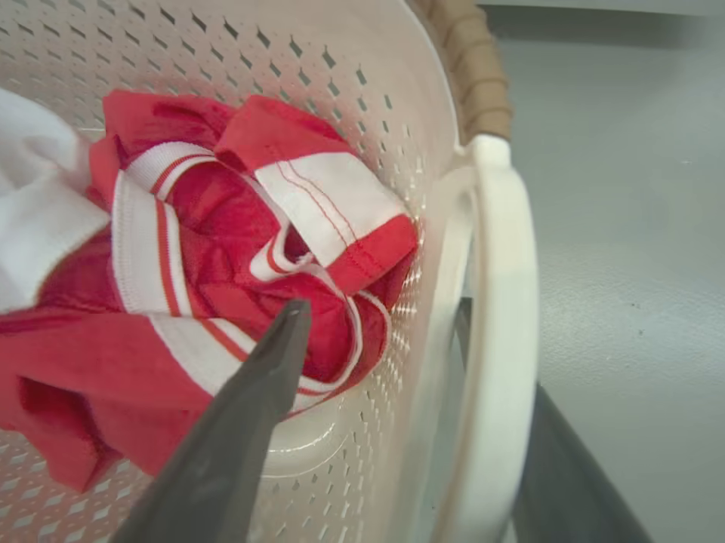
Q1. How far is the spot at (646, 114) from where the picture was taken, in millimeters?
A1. 191 mm

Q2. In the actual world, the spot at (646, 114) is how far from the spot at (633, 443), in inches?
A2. 7.0 in

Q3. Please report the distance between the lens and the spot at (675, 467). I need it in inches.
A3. 6.7 in

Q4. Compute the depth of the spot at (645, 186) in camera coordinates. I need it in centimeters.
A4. 18.8 cm

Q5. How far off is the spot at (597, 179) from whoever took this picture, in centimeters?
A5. 19.6 cm

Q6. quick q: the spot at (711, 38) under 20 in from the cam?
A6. Yep

